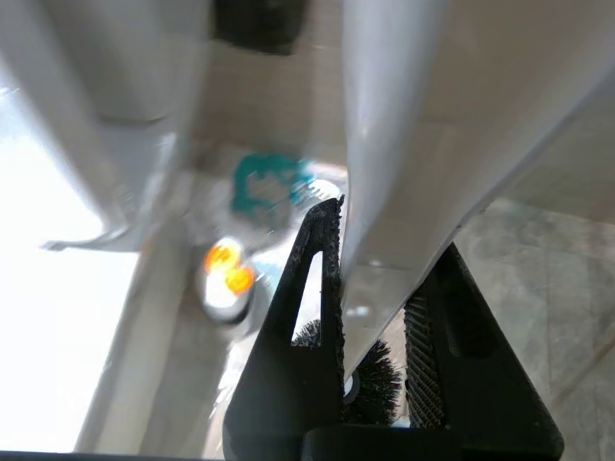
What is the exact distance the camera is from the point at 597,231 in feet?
2.57

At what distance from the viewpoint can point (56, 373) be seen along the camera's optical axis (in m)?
0.26

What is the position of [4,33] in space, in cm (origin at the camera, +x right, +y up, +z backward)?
(-9.4, 6.1, -14.3)

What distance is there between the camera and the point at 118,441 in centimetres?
33.2

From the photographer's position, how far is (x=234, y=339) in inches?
26.18

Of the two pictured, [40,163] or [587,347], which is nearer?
[40,163]

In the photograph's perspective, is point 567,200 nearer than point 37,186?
No

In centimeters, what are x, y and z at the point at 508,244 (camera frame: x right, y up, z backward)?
(34.4, -2.3, -74.9)

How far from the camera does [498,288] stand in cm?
71.7

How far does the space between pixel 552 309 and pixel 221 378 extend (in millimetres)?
540

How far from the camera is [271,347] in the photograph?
0.08m

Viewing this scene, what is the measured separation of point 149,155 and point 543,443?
27.0cm

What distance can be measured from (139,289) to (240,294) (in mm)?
156

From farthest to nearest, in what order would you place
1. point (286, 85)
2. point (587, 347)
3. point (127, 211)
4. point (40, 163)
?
point (587, 347) → point (286, 85) → point (127, 211) → point (40, 163)

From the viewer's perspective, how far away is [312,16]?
1.622 feet

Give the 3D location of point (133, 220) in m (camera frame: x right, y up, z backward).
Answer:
(-0.100, 0.006, -0.262)

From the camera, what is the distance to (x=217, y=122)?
0.71 meters

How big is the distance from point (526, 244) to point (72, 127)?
74.2 centimetres

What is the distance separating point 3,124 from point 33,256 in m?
0.13

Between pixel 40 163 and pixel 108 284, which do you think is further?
pixel 108 284

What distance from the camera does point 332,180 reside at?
30.65 inches

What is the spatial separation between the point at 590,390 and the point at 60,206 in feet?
2.54

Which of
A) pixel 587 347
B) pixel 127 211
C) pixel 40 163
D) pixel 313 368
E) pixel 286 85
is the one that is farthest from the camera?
pixel 587 347
